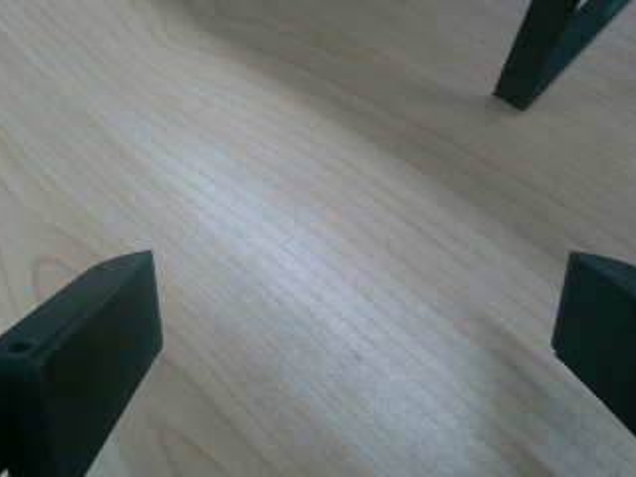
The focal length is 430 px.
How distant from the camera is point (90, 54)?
0.16m

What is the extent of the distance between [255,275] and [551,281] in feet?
0.25

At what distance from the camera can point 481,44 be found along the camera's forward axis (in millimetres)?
151

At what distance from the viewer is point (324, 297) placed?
4.28 inches

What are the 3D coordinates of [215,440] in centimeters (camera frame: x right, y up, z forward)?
(-2.2, -4.4, 9.4)

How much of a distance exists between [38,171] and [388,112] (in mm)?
111

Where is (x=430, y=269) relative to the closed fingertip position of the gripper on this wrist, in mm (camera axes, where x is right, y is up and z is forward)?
(20, -1, -1)

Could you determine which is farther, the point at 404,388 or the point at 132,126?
the point at 132,126

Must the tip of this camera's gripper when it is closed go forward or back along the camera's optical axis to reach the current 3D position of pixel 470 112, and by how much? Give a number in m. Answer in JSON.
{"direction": "forward", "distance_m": 0.024}

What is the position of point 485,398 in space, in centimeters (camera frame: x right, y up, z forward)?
(3.7, -3.5, 9.5)

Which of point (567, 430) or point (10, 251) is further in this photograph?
point (10, 251)

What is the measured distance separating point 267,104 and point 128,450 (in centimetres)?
10.5

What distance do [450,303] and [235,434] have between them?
0.192 ft

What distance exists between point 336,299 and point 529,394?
0.05 metres

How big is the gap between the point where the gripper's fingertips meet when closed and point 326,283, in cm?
0.8

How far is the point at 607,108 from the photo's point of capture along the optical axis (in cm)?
13.4

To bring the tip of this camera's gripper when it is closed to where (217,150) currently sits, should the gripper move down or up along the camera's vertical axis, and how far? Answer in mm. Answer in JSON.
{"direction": "up", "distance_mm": 34}

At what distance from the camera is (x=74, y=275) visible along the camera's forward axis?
0.12 meters

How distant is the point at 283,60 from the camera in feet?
0.50

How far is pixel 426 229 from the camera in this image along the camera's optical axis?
0.382 ft

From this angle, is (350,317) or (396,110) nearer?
(350,317)

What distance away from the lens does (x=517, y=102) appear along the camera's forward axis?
0.441 feet

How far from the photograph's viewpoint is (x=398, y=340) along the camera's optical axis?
0.10 meters

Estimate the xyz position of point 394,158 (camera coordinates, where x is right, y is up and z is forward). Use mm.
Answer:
(23, 24, 129)

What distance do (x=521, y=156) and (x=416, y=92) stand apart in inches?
1.54
